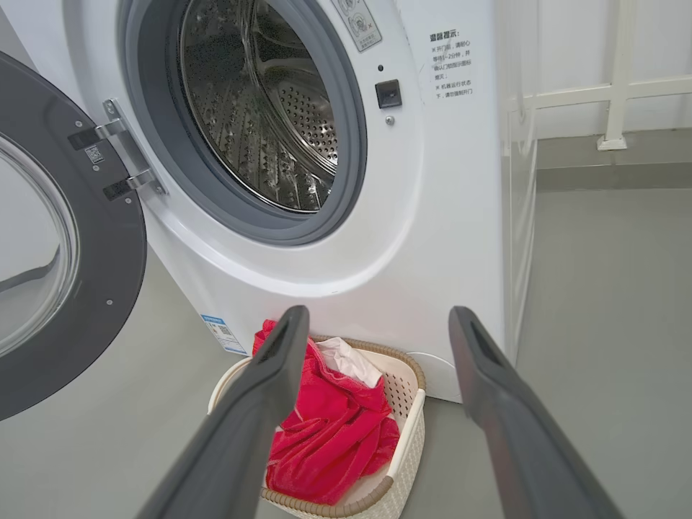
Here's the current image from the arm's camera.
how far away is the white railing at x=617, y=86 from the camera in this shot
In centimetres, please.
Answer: 100.3
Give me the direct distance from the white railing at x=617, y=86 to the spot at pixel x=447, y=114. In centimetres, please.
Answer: 105.2
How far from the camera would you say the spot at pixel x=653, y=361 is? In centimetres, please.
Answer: 54.3
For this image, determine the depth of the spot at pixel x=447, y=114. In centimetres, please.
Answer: 31.2
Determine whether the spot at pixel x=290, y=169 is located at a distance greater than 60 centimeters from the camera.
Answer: yes
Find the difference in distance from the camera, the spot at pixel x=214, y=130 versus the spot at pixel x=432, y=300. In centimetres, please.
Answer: 30.4
